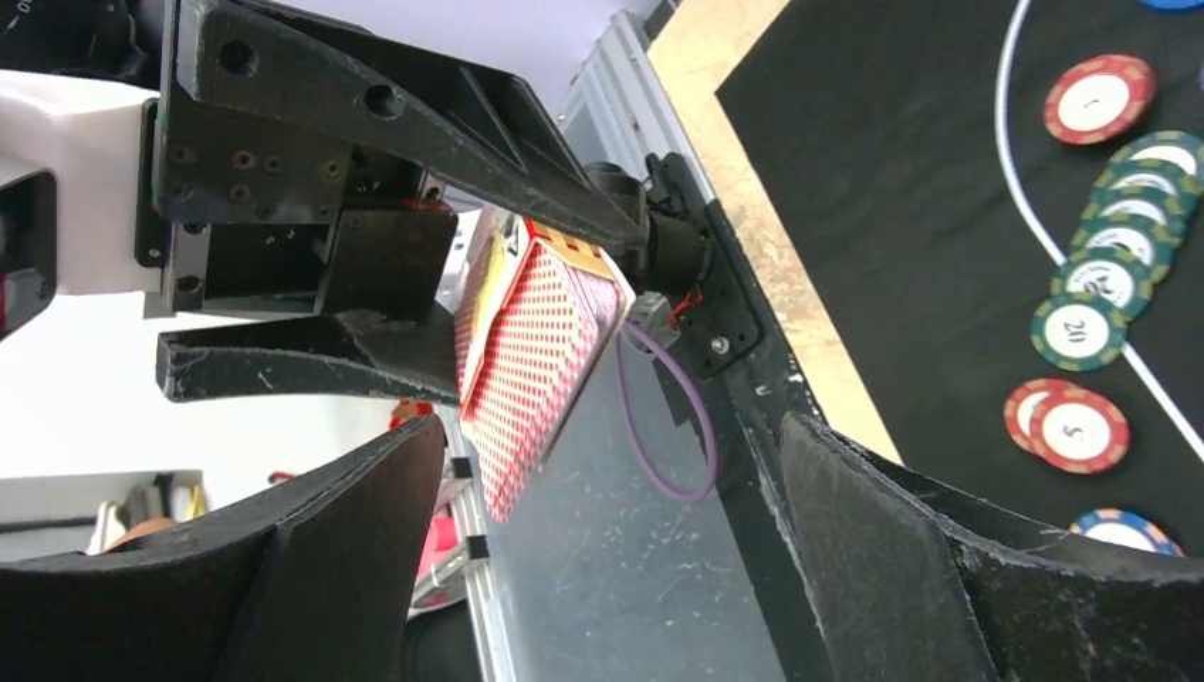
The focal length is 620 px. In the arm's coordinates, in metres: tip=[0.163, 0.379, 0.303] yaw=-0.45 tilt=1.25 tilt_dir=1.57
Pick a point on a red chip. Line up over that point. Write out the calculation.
Red chip: pixel (1096, 103)
Where the gripper would land: (1036, 471)
Offset right in the image ≈ 0.057 m
Offset up in the image ≈ 0.174 m
Image right, in the arm's axes = (cos(yaw), sin(yaw)) = (cos(-0.45), sin(-0.45)) = (0.900, -0.435)
Image up, in the arm's axes = (-sin(yaw), cos(yaw)) = (0.435, 0.900)
Move = offset right * image right + offset up * image up = 0.057 * (0.900, -0.435) + 0.174 * (0.435, 0.900) = (0.127, 0.132) m
New position = tip + move = (0.163, 0.379) + (0.127, 0.132) = (0.290, 0.511) m
Distance to move = sqrt(0.127^2 + 0.132^2) = 0.183 m
Already lined up (within 0.02 m)? 0.183 >= 0.02, so no
